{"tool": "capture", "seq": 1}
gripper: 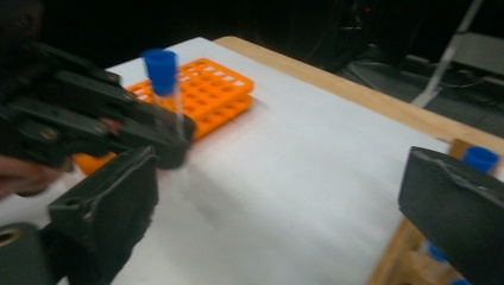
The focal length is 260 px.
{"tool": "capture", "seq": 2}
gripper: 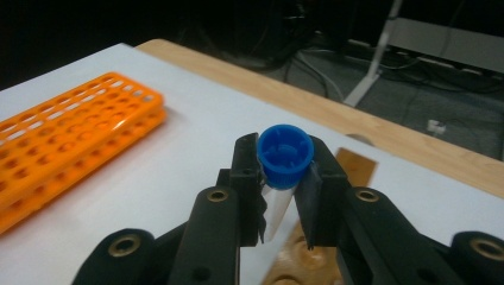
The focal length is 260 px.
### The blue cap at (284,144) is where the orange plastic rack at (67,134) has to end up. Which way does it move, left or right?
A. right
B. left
A

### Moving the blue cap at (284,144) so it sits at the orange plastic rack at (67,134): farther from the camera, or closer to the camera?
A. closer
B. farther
B

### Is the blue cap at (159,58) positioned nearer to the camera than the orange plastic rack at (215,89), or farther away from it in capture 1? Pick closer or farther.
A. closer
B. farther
A

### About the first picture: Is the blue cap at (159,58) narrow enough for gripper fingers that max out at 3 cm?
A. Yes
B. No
A

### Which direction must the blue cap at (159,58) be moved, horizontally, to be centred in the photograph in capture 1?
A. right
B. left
A

